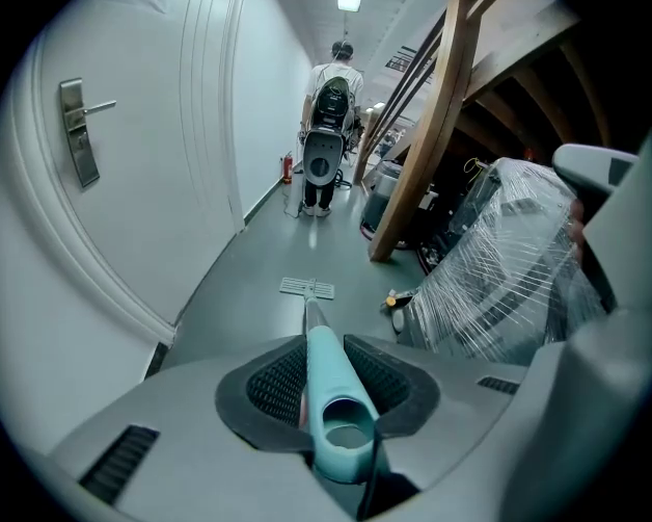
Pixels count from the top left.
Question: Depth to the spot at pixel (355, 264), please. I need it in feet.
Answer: About 4.8 ft.

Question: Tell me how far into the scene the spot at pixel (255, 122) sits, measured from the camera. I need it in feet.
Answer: About 4.0 ft.

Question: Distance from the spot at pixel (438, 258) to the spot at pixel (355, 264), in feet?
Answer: About 3.0 ft.

